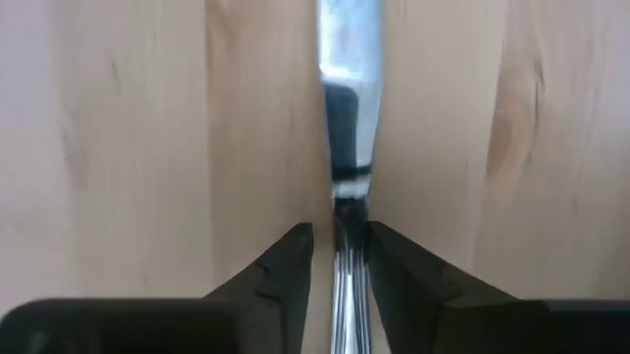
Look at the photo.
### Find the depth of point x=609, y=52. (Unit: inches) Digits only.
3.6

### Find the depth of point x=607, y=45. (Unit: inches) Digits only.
3.6

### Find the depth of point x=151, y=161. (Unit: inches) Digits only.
3.6

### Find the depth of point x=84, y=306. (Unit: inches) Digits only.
1.3

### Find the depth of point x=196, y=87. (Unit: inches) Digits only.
3.5

